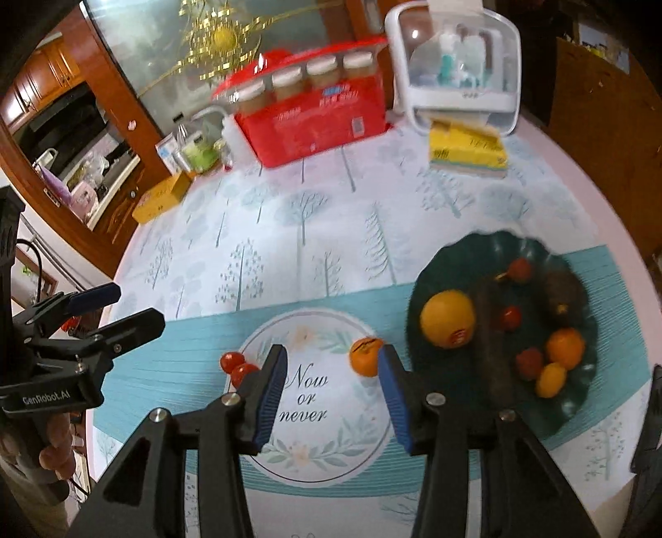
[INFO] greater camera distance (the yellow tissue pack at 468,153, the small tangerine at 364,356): The yellow tissue pack
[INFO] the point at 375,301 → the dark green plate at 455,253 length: 10.7 cm
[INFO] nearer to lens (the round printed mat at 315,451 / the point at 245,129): The round printed mat at 315,451
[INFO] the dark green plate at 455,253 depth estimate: 25.7 cm
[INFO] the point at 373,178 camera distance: 38.6 cm
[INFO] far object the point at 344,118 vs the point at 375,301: The point at 344,118
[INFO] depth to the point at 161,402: 27.6 cm
